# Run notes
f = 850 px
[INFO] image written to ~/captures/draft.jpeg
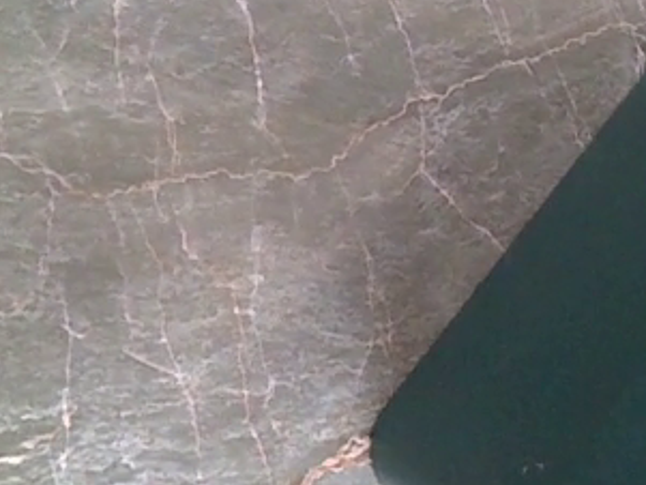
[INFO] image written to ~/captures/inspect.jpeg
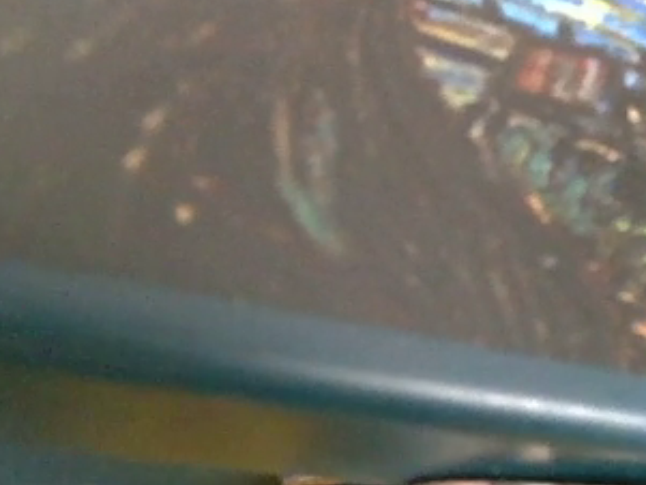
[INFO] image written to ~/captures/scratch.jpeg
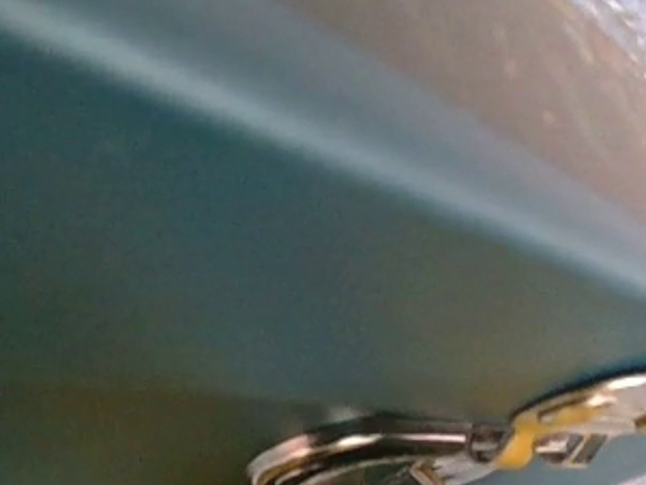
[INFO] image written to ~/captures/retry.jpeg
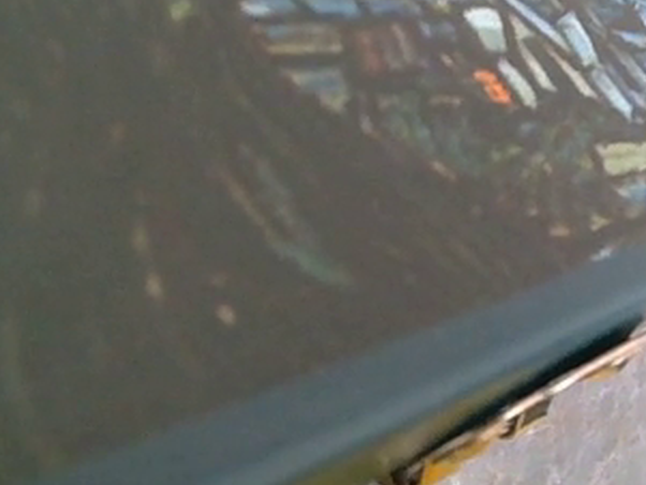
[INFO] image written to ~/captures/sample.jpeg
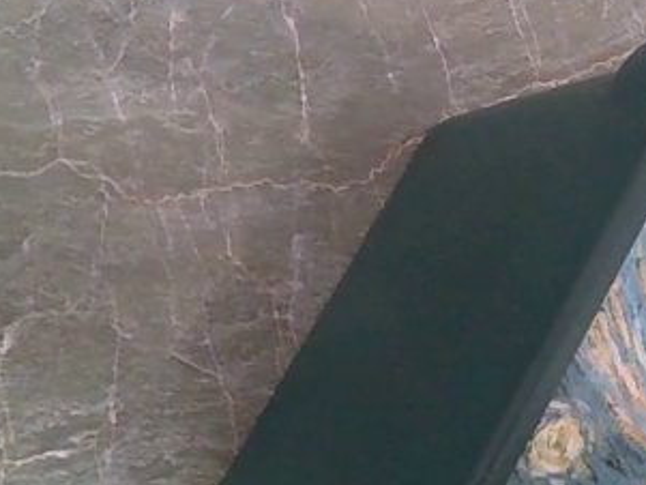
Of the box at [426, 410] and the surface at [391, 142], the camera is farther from the surface at [391, 142].
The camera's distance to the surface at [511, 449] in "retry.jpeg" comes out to 331 mm.
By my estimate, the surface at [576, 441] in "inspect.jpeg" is 55 mm from the camera.
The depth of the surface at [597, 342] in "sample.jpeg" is 80 mm.
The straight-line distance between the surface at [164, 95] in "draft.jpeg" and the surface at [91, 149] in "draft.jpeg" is 14 mm.
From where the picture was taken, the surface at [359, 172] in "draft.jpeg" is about 149 mm away.
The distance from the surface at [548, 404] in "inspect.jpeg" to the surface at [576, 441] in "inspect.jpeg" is 4 mm.
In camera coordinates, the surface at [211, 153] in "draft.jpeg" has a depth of 141 mm.
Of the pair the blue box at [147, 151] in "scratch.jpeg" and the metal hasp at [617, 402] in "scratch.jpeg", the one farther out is the metal hasp.
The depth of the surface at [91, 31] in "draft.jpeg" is 136 mm.
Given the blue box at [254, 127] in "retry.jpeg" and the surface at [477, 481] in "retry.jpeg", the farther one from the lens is the surface at [477, 481] in "retry.jpeg".
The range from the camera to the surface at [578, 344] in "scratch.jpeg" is 62 mm.
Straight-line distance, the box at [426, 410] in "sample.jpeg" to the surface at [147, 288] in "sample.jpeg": 64 mm.
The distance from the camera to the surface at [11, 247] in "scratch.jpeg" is 40 mm.
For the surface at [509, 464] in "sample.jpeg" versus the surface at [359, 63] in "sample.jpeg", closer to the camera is the surface at [509, 464] in "sample.jpeg".
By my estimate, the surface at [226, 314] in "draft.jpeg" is 142 mm from the camera.
